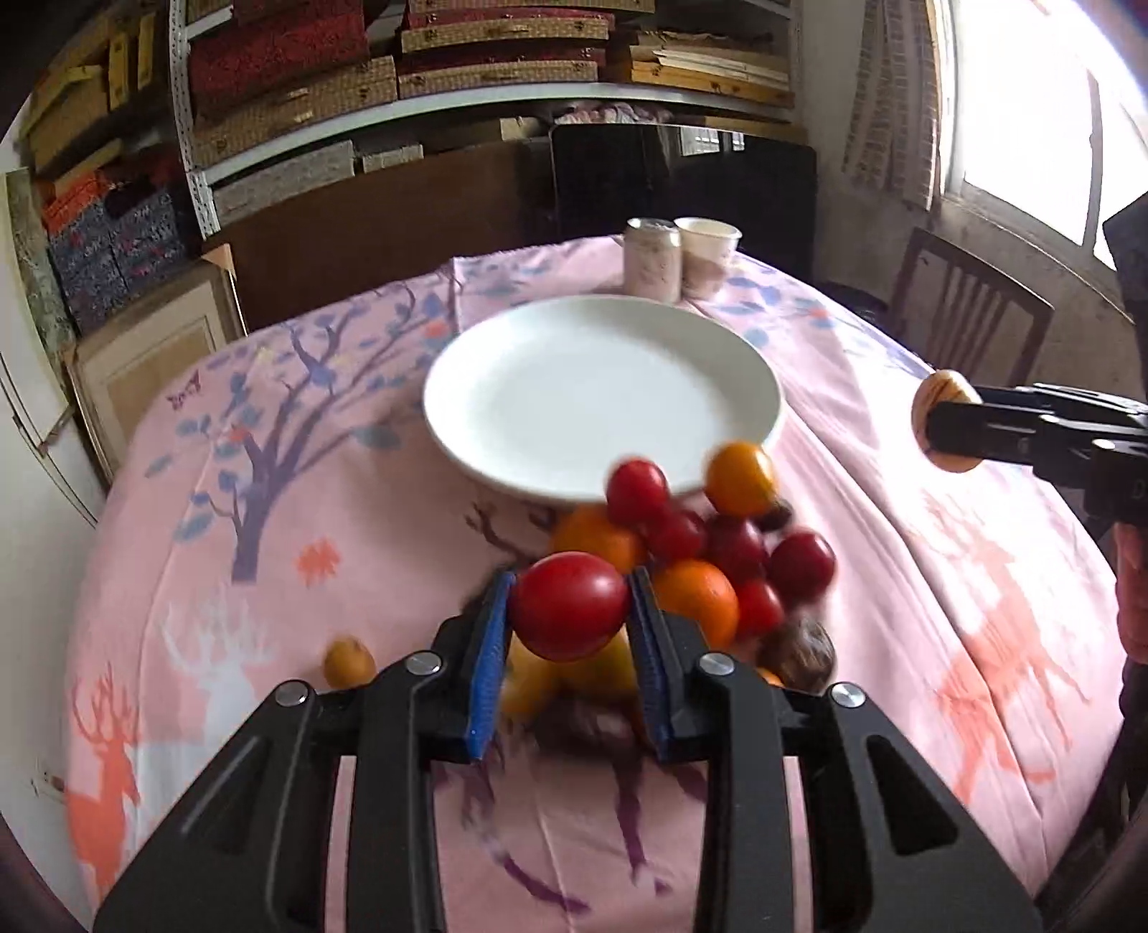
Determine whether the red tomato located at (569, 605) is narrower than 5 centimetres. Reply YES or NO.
YES

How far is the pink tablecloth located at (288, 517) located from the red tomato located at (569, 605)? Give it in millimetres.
249 millimetres

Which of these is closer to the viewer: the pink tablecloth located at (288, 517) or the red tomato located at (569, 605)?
The red tomato

